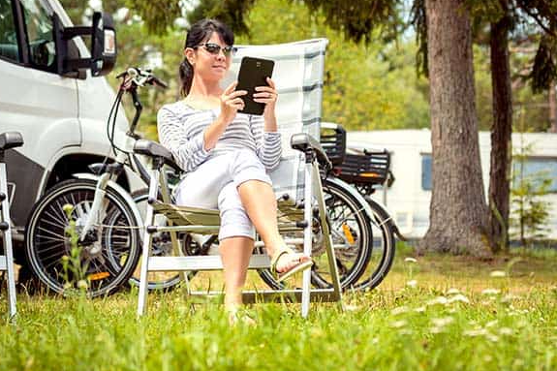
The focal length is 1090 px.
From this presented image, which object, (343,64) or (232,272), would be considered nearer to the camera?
(232,272)

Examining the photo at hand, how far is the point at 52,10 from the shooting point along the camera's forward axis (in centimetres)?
635

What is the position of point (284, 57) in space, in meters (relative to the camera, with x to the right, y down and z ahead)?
(0.03, -0.64, 5.43)

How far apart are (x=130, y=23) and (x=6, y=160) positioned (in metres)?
24.3

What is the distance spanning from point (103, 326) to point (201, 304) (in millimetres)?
1265

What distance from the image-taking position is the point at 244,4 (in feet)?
36.3

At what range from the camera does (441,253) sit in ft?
31.4

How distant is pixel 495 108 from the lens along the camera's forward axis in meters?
12.4

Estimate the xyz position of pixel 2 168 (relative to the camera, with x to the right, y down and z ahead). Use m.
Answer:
(-1.14, -0.07, 4.50)

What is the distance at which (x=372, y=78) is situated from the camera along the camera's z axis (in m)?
33.9

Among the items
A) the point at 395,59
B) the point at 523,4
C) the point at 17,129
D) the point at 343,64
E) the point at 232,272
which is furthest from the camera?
the point at 395,59

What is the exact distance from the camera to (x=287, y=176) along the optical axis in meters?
5.09

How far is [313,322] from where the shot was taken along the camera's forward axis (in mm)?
3733

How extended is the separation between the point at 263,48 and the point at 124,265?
1.44m

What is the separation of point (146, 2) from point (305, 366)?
29.1 ft

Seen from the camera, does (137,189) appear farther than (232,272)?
Yes

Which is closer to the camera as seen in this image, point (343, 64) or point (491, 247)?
point (491, 247)

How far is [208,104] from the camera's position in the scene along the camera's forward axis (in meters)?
4.80

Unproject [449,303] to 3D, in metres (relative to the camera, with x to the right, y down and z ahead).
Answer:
(0.59, 0.41, 3.78)

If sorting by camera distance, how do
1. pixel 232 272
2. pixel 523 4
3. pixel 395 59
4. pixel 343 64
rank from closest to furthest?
pixel 232 272 → pixel 523 4 → pixel 343 64 → pixel 395 59

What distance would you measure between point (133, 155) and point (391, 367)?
3667 millimetres

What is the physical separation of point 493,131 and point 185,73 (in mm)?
7846

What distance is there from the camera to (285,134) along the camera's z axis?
206 inches
